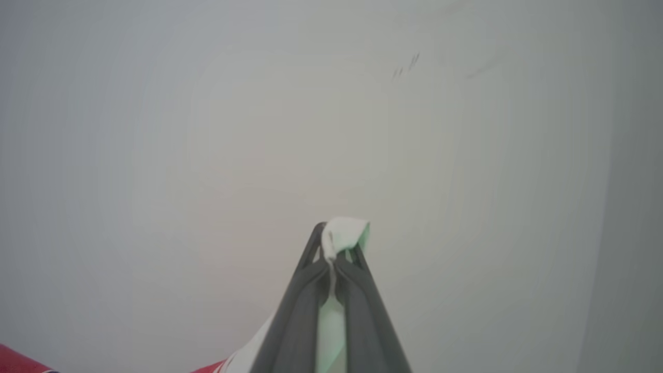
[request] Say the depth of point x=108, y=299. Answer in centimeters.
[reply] 39.9
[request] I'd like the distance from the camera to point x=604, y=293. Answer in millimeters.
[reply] 307
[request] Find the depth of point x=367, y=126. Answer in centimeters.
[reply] 30.2
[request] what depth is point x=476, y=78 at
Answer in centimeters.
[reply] 28.4
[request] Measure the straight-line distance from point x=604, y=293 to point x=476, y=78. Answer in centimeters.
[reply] 31.3
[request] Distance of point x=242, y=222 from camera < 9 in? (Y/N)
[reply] N
